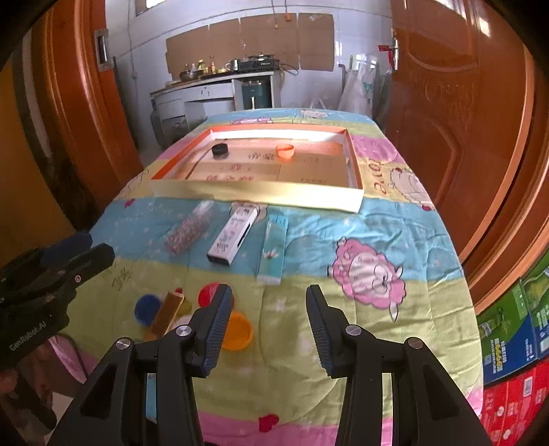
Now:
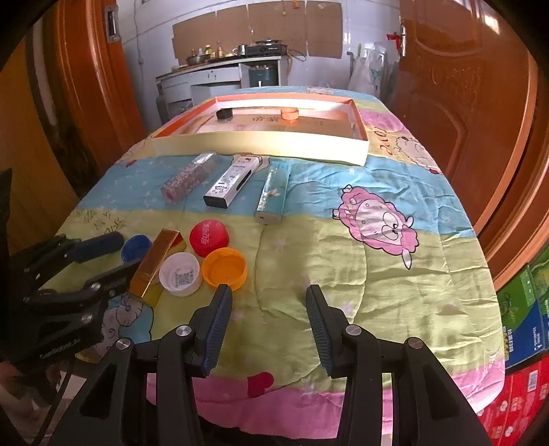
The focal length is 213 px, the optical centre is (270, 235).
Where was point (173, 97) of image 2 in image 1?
[167, 113]
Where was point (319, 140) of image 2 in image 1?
[315, 190]
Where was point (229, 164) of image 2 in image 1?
[228, 214]
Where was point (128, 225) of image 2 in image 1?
[135, 277]
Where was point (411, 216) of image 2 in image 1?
[401, 265]
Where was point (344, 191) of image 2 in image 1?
[338, 245]
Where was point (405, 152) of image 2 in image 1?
[399, 188]
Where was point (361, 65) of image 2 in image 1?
[354, 77]
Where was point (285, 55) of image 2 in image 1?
[277, 70]
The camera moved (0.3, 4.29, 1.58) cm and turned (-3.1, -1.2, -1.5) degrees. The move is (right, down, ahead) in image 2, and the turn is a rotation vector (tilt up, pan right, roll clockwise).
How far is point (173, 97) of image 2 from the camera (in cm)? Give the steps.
In image 1: (167, 113)
Lens distortion: too large to triangulate
Depth by eye ~ 158.5 cm
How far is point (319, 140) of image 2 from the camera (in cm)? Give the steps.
In image 1: (315, 190)
Lens distortion: too large to triangulate
Depth by eye ~ 21.2 cm
